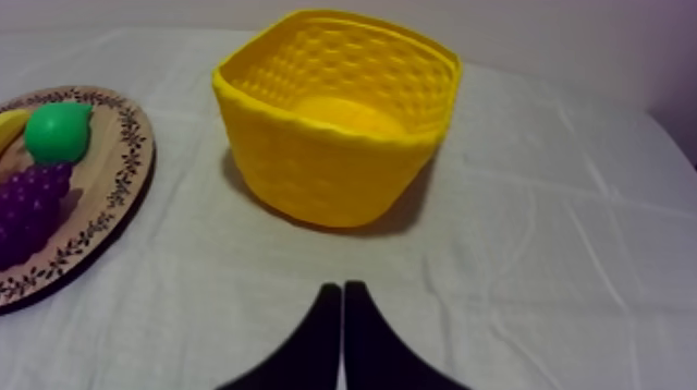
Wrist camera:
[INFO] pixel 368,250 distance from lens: 0.336 meters
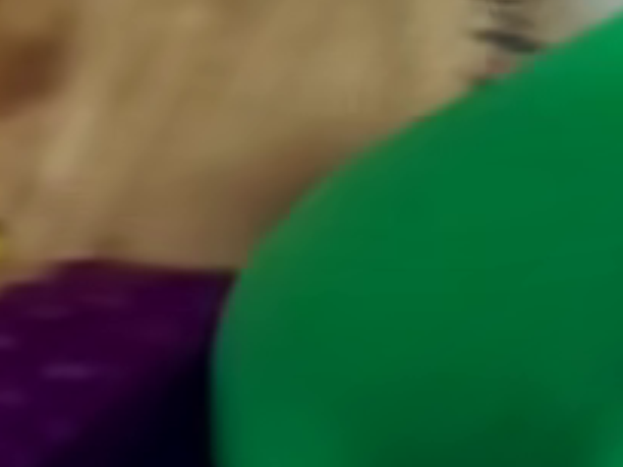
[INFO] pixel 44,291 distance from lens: 0.290 meters
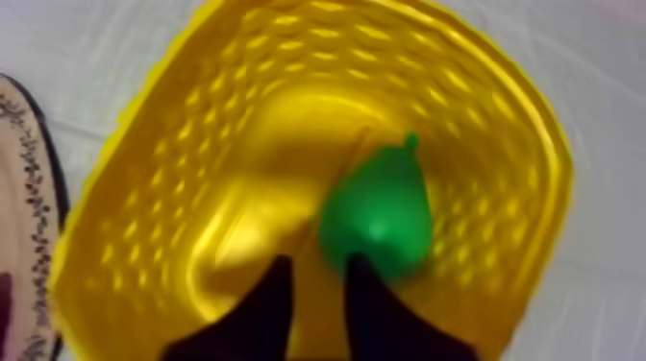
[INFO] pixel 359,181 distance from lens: 0.193 meters
